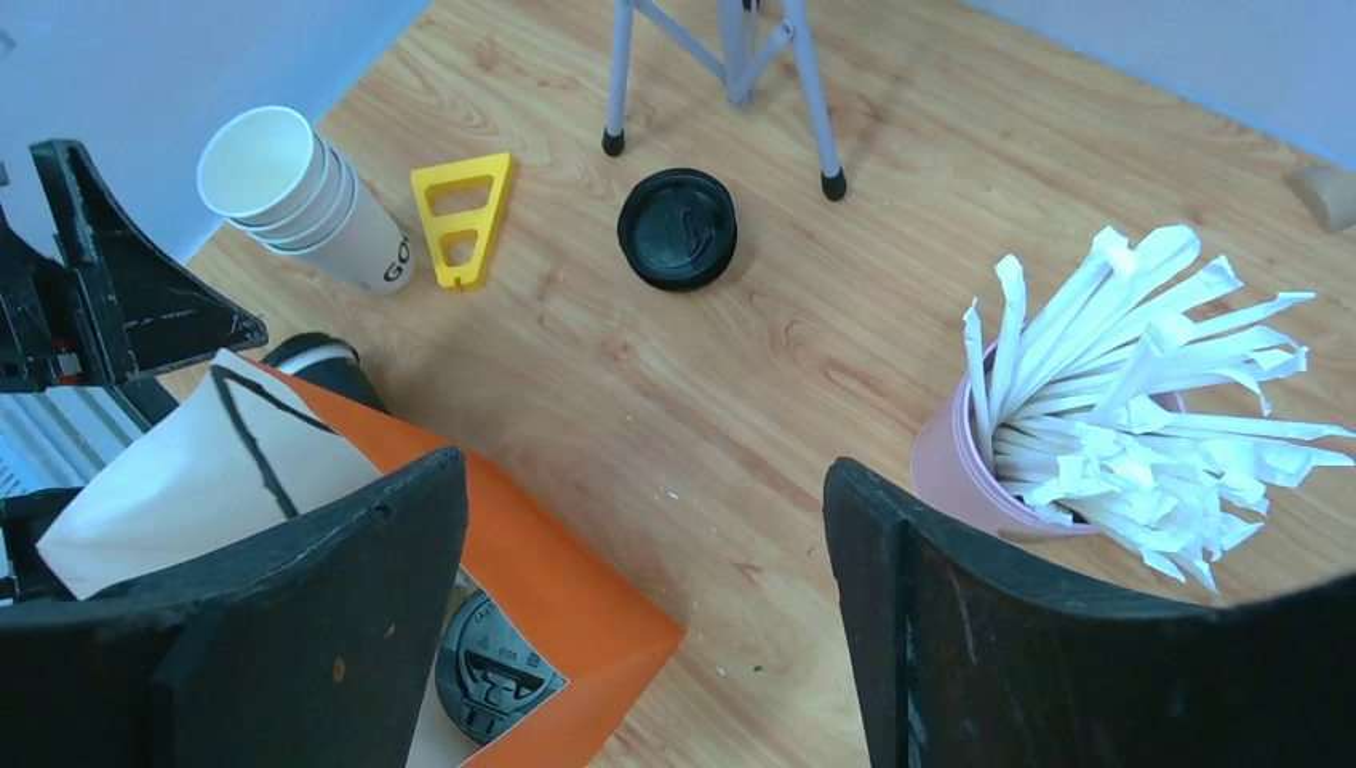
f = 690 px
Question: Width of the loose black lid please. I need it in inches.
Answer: 3.6

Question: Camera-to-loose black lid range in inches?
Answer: 21.3

